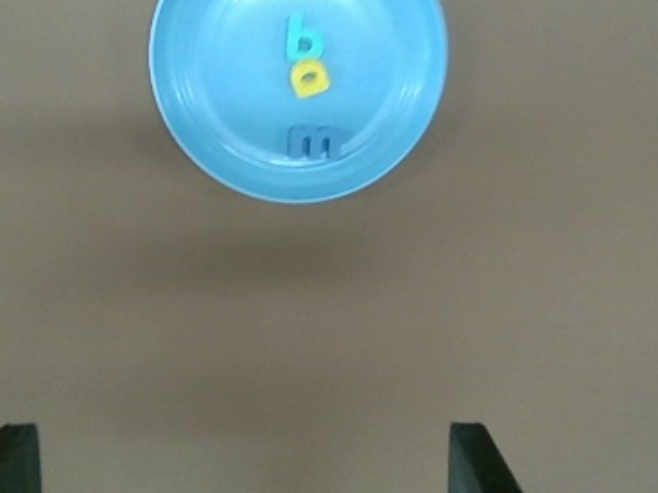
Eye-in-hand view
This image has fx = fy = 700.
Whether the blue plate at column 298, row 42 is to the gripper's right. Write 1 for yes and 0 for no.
1

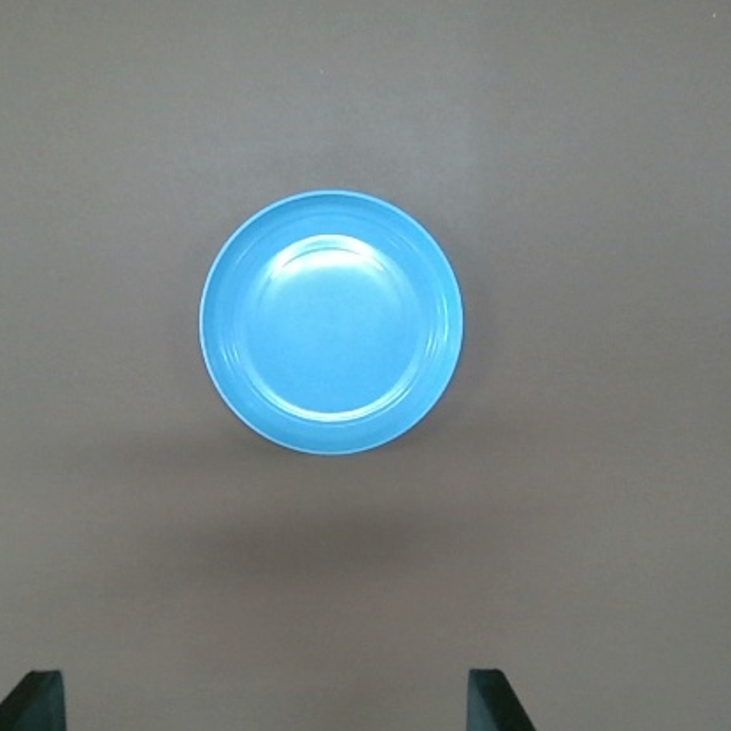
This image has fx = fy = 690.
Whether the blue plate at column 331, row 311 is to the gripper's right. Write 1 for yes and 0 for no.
1

